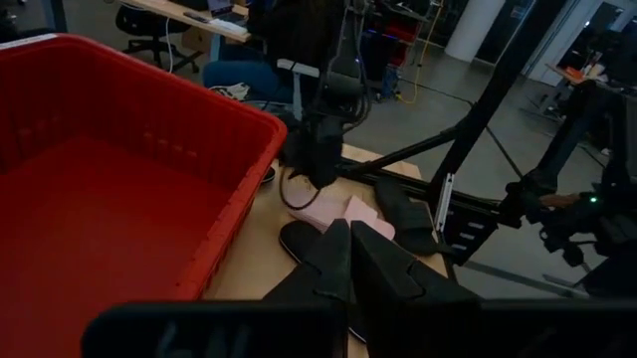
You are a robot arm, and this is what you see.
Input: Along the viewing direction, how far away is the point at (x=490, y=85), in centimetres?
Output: Around 71.4 cm.
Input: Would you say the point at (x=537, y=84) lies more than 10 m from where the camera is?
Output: no
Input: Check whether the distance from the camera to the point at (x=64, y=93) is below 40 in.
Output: yes
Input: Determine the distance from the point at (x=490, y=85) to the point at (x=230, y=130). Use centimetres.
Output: Somewhere around 57.1 cm.
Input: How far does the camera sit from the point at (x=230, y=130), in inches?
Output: Approximately 23.6 in.
